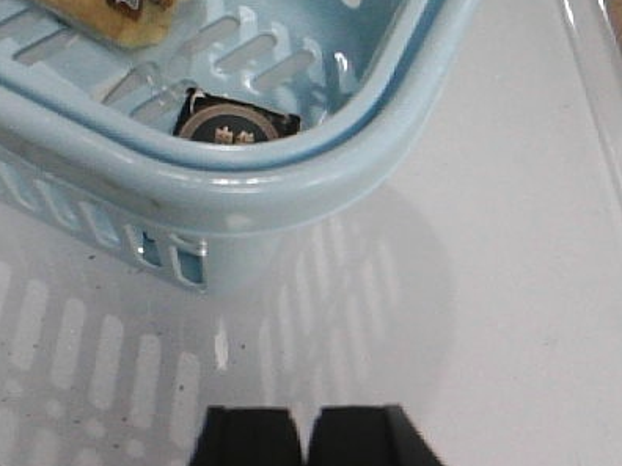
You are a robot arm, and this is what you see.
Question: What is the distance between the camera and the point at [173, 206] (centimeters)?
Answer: 18.4

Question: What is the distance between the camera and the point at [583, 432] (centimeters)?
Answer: 36.3

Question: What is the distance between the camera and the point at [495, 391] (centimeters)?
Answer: 36.5

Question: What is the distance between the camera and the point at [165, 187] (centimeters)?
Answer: 18.0

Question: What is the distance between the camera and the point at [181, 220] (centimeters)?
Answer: 18.9

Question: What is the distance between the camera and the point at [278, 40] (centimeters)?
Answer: 41.7

